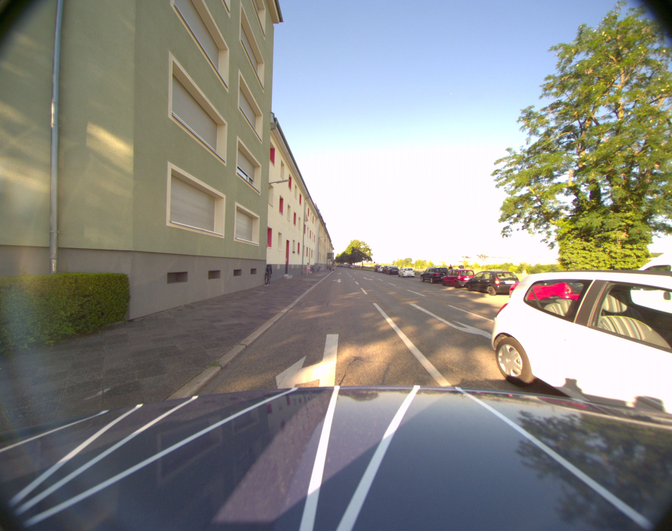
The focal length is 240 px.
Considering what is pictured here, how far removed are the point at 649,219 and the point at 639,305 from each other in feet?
65.4

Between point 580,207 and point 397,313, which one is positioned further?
point 580,207

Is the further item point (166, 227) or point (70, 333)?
point (166, 227)

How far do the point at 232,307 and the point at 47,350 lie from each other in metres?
4.68

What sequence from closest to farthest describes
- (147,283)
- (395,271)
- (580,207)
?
(147,283) < (580,207) < (395,271)

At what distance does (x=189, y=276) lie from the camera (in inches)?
294

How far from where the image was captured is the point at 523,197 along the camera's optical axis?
1640 cm

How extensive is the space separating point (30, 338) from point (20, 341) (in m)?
0.11

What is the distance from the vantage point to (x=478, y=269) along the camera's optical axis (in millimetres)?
25583

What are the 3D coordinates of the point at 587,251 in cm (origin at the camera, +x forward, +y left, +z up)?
(1456, -1542, 105)

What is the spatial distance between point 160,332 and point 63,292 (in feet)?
6.11

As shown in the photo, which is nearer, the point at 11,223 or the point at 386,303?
the point at 11,223

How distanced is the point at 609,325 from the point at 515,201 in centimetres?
1715

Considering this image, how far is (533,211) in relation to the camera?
54.4 feet

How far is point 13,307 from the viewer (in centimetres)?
330

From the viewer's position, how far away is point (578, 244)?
14.7 m

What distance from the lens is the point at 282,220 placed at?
773 inches

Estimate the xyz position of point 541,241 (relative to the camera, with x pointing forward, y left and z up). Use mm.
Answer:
(19118, -16541, 2183)

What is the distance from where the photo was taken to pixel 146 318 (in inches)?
232

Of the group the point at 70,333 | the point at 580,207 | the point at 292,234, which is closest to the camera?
the point at 70,333

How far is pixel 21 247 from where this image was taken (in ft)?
14.5

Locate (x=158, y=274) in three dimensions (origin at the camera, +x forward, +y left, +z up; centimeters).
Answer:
(623, 472, -18)

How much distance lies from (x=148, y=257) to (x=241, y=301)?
13.7ft
